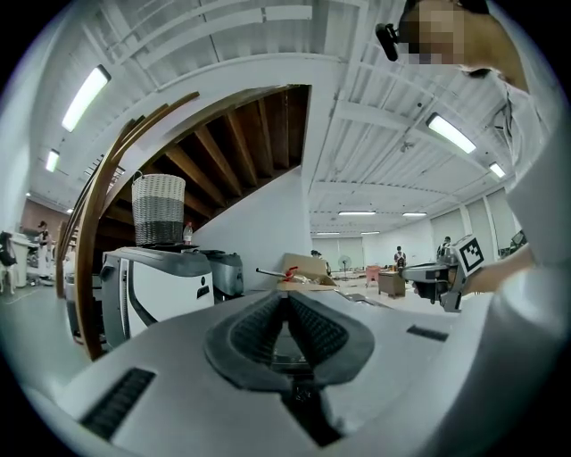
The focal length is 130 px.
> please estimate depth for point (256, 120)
The depth is 102.7 cm.
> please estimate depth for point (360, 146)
The depth is 175.8 cm.
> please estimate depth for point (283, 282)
The depth is 108.0 cm.
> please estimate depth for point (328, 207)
The depth is 421.4 cm.
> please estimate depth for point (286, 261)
The depth is 174.5 cm.
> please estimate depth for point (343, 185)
The depth is 287.6 cm.
